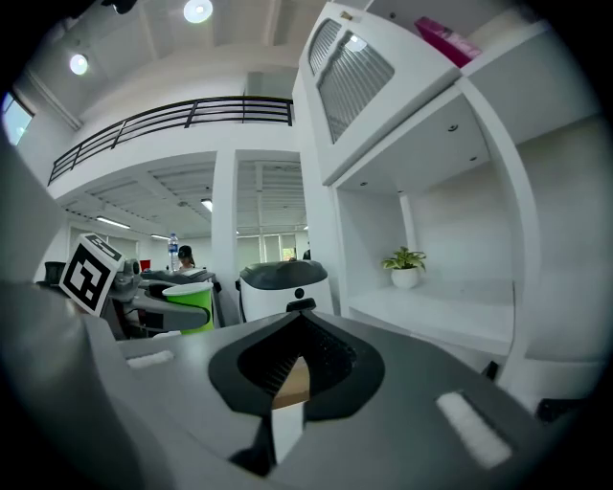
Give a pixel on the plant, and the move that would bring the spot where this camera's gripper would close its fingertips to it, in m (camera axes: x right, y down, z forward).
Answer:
[405,266], offset (0.215, 0.000, 0.157)

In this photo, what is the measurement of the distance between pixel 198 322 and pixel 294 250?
4.916 m

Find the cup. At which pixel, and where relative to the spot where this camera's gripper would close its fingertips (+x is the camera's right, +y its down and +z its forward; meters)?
[201, 298], offset (-0.126, 0.021, 0.050)

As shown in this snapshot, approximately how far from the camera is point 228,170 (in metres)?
1.334

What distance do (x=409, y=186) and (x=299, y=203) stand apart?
353.6 cm

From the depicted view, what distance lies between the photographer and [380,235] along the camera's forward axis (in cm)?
31.2

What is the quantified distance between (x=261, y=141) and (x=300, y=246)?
12.695 ft

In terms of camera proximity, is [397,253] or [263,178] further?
[263,178]

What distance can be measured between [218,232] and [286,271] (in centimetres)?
91.8

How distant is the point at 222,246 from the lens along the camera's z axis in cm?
124.3

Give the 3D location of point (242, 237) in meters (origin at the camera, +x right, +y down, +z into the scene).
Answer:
(-2.102, -0.111, 4.680)

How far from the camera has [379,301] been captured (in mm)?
231

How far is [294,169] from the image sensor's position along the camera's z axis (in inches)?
89.89

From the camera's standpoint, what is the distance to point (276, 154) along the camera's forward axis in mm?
1589

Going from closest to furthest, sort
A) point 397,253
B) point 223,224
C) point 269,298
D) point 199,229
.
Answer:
point 397,253 < point 269,298 < point 223,224 < point 199,229

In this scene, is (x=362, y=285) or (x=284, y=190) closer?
(x=362, y=285)

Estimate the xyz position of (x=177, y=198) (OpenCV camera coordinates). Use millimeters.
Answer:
(-2683, -898, 2415)

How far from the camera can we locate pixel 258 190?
2.589 m

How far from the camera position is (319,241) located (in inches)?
48.59
